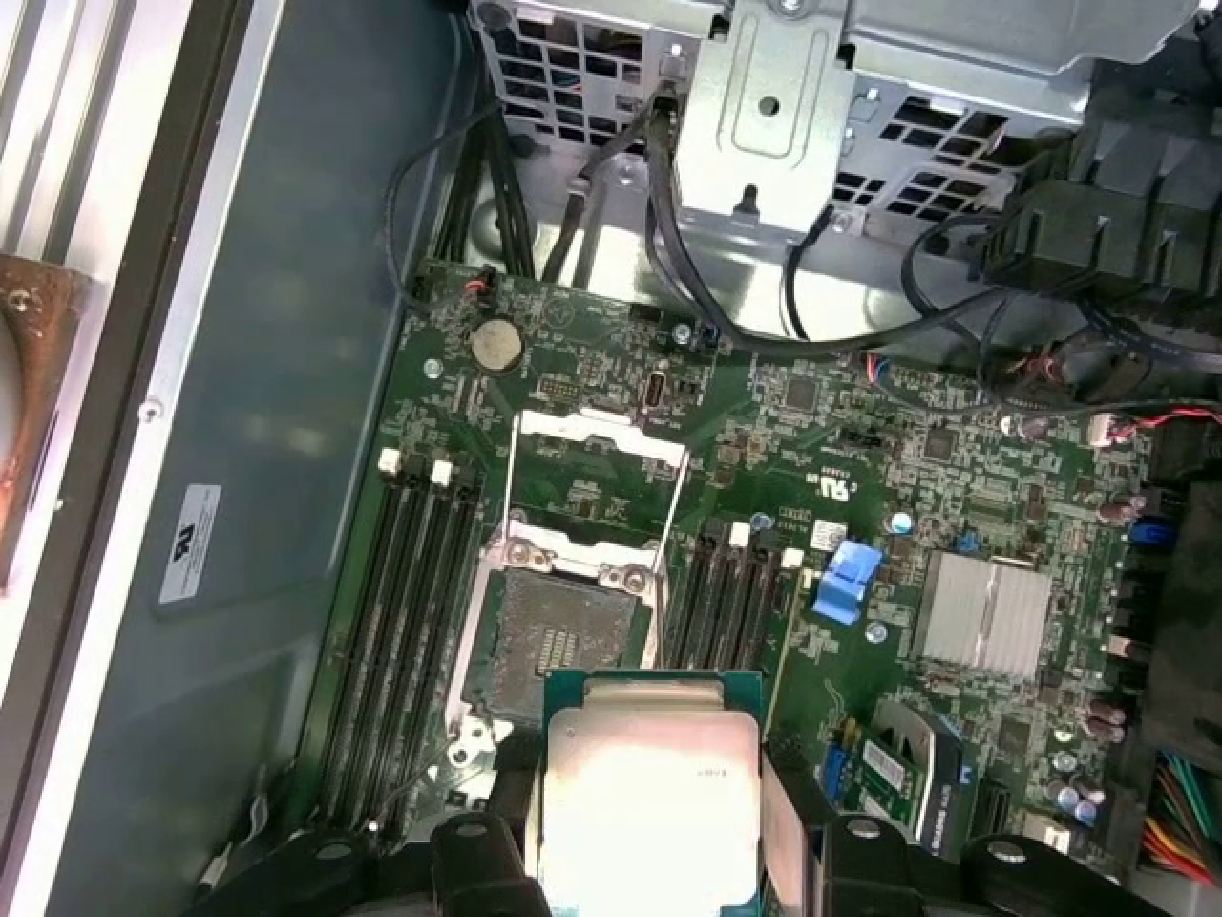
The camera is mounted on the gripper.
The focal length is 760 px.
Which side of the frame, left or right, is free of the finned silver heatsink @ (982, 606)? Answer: Left.
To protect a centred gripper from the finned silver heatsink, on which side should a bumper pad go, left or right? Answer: Right.
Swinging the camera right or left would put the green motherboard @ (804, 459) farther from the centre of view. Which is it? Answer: Left.
